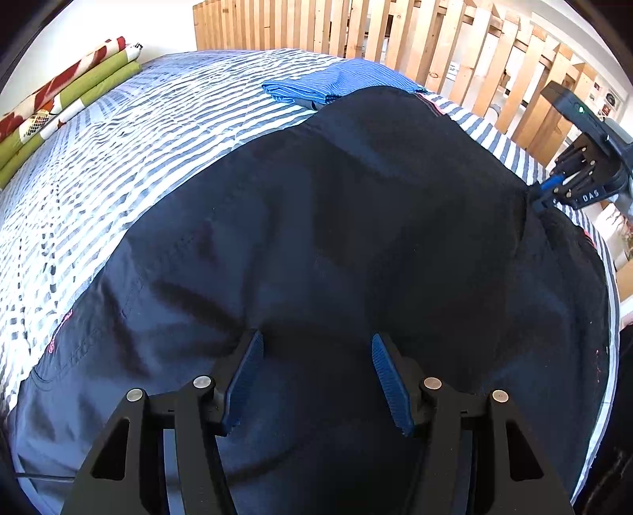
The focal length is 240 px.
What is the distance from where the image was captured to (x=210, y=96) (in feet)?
0.90

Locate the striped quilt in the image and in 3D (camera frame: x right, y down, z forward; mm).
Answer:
[138,138], at (-228, -165, 212)

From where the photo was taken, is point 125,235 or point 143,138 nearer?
point 125,235

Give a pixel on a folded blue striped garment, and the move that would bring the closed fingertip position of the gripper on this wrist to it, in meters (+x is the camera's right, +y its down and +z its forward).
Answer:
[317, 84], offset (0.000, -0.290, 0.138)

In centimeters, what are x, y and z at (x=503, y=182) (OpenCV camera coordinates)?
(18.2, -8.4, 17.6)

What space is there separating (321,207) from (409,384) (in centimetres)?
11.3

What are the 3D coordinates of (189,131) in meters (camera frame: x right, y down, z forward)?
(-0.146, -0.156, 0.217)

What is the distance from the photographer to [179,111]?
24.9 centimetres

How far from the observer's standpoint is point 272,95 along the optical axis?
273 mm

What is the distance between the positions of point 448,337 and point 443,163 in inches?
5.87

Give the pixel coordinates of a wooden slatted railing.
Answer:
[396,36]

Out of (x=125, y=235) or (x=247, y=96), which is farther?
(x=247, y=96)

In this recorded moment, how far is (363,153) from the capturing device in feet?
0.58

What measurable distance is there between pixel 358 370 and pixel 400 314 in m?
0.04

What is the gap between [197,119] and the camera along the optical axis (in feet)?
0.76

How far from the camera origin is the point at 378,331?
0.395 ft

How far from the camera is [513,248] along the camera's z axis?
14.6 centimetres

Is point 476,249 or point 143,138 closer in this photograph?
point 476,249

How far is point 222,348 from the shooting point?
0.11 m

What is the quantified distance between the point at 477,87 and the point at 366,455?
1.989ft
